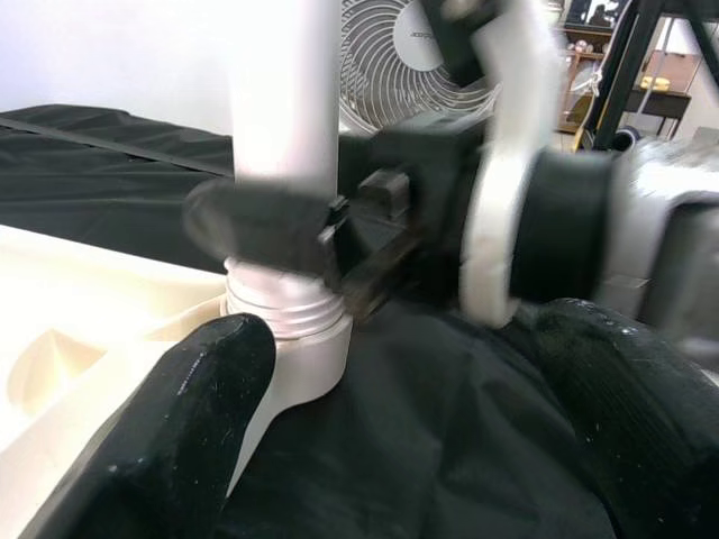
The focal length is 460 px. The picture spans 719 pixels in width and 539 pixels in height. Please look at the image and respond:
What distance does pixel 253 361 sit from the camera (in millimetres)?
90

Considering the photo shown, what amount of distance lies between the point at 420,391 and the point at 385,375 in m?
0.018

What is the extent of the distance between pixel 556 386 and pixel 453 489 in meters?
0.102

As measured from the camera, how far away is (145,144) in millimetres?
452

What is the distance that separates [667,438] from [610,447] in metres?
0.012

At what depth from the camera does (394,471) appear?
176 mm

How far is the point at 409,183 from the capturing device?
0.120m

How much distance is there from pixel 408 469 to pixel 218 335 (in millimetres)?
124

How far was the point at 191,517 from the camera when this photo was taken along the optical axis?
0.063 metres

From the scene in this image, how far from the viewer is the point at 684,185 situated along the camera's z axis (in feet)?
0.323

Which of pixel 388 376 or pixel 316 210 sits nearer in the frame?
pixel 316 210

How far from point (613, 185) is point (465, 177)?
3.4 cm

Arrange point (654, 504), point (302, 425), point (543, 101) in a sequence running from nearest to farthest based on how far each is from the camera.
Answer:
point (654, 504)
point (543, 101)
point (302, 425)

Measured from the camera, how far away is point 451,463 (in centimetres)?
18.2

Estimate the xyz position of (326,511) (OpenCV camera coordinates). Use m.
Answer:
(-0.014, 0.085, 0.159)

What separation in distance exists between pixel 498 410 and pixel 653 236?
0.129 m

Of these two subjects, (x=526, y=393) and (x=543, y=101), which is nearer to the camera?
(x=543, y=101)

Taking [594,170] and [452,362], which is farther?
[452,362]

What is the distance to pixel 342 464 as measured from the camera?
0.575 ft

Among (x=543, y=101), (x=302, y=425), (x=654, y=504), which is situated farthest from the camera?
(x=302, y=425)

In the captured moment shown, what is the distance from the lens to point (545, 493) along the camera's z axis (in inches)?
6.95

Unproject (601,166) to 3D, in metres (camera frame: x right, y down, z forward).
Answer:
(0.058, -0.025, 0.110)

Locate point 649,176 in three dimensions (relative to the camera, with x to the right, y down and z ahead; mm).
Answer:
(65, -21, 103)
